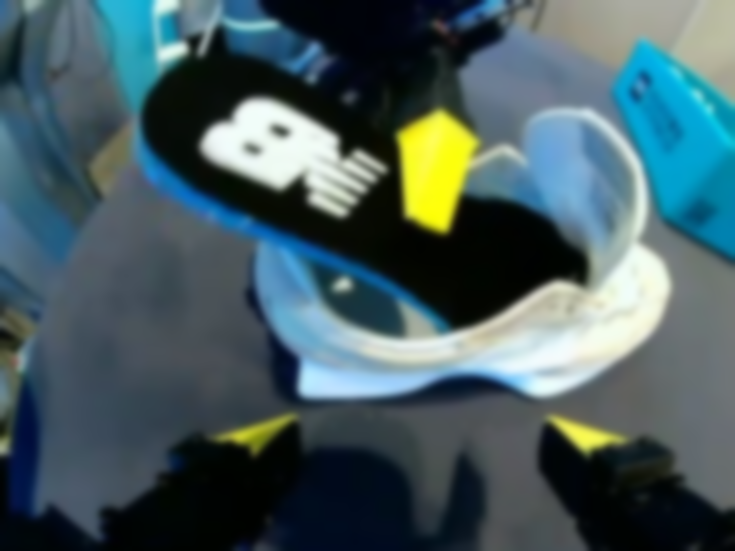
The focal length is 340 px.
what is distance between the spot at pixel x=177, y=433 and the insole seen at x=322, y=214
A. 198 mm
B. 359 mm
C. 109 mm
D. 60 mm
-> A. 198 mm
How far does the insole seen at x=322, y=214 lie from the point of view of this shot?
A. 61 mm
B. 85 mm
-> B. 85 mm
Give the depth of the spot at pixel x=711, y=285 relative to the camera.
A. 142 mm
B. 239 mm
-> B. 239 mm
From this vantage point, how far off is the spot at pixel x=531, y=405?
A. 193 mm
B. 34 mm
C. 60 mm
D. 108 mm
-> A. 193 mm
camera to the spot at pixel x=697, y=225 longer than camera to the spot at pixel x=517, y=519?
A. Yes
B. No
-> A. Yes
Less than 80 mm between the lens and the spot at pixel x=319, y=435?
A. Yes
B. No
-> B. No
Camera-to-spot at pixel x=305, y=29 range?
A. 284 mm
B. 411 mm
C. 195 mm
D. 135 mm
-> D. 135 mm
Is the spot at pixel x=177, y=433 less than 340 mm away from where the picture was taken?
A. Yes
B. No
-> A. Yes
